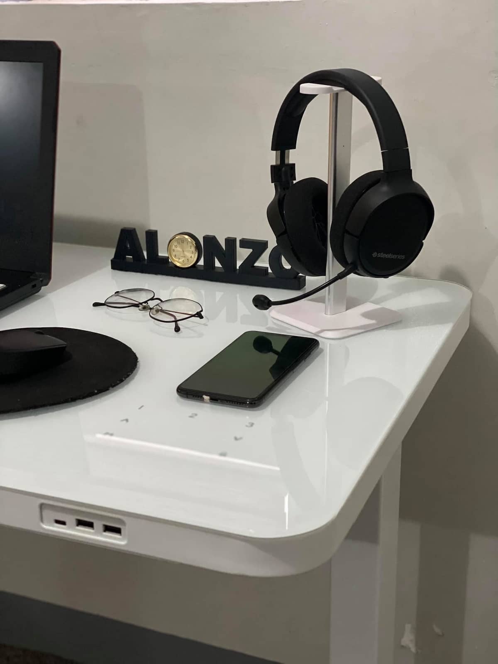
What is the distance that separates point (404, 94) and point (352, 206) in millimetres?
329

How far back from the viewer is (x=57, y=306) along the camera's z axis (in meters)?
1.03

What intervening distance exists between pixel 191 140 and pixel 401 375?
1.99ft

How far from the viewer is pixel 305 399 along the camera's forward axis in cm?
75

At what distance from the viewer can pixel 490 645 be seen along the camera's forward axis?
1.30 meters

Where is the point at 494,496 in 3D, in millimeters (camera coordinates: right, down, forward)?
(389, 262, 1229)

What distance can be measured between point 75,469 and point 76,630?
1.06 m

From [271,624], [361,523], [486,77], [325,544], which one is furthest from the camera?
[271,624]

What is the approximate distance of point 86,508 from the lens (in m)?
0.59

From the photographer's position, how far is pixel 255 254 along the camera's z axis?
3.53ft

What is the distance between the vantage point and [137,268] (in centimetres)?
115

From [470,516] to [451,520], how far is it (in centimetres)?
3

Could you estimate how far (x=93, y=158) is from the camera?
130cm

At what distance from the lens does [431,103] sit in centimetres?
108

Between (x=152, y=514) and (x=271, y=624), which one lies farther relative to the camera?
(x=271, y=624)

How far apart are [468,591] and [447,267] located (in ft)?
1.83

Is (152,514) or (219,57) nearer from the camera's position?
(152,514)

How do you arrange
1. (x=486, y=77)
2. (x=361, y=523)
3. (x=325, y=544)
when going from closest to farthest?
(x=325, y=544) → (x=361, y=523) → (x=486, y=77)

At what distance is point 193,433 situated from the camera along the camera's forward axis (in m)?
0.69

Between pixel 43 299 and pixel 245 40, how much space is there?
19.0 inches

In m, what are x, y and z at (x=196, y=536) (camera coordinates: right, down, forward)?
(-0.04, 0.15, 0.56)

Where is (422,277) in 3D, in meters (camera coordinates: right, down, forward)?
(0.26, -0.08, 1.16)

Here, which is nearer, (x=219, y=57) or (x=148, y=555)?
(x=148, y=555)
